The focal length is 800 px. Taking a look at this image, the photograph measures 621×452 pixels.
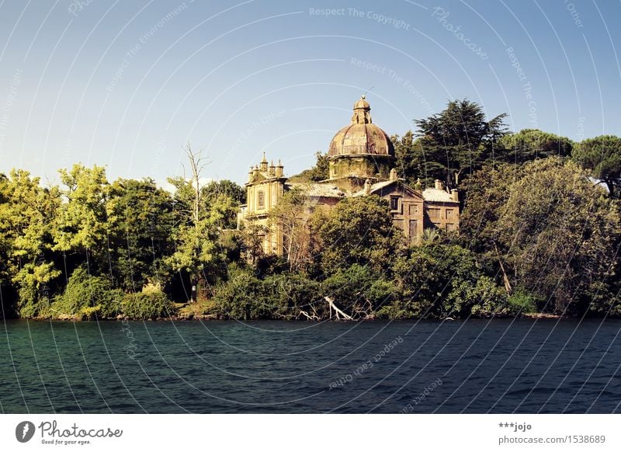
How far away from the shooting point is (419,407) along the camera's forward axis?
88.1 feet

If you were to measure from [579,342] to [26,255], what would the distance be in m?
36.2

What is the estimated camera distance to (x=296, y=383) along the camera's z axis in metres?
31.0

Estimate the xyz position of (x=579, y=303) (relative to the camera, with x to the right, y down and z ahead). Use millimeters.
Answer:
(20100, 5772, 59750)

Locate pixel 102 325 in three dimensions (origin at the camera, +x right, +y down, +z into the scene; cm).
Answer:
(-1326, 635, 5088)

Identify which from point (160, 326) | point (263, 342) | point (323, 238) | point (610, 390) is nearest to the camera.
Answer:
point (610, 390)

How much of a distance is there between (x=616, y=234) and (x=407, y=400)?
39.3 metres

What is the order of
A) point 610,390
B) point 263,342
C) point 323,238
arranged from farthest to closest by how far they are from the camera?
point 323,238 → point 263,342 → point 610,390

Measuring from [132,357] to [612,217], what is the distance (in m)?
37.4

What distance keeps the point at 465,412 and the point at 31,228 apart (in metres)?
37.1

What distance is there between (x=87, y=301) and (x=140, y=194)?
9.90 metres

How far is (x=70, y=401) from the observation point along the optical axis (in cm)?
2669

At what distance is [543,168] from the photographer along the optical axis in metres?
62.2

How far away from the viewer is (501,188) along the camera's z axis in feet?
218

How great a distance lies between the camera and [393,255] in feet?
198

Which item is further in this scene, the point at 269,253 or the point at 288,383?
the point at 269,253

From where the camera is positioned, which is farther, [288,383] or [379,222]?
[379,222]

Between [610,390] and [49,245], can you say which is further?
[49,245]

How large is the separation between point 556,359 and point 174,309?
91.2 ft

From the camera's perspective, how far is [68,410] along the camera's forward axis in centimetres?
2528

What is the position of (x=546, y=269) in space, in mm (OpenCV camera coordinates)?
(17099, 3127, 58031)

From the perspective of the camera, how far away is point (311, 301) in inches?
2210

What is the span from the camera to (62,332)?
152 feet
